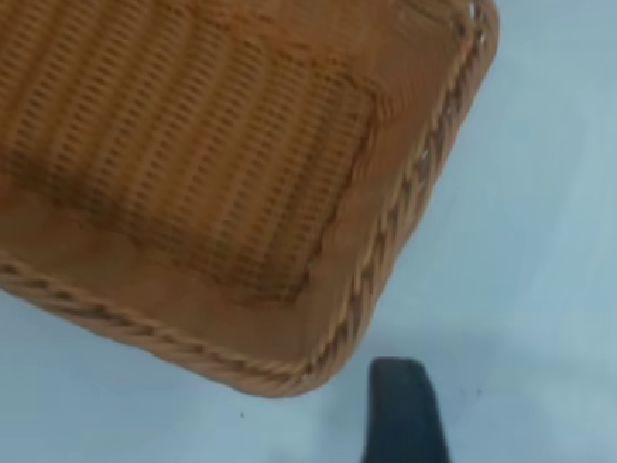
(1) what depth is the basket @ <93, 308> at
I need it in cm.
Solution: 34.5 cm
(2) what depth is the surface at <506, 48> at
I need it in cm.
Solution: 44.8 cm
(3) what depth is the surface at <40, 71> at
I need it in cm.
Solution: 43.3 cm
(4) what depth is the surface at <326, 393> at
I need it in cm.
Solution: 42.4 cm
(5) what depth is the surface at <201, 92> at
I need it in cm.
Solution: 43.2 cm
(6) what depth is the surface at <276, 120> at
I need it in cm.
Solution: 42.8 cm
